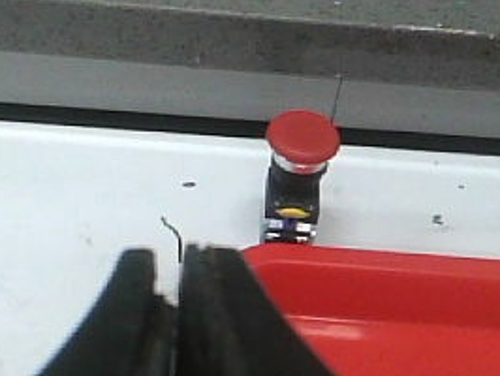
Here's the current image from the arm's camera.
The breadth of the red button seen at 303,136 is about 0.037 m.
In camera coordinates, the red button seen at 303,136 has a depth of 0.478 m.
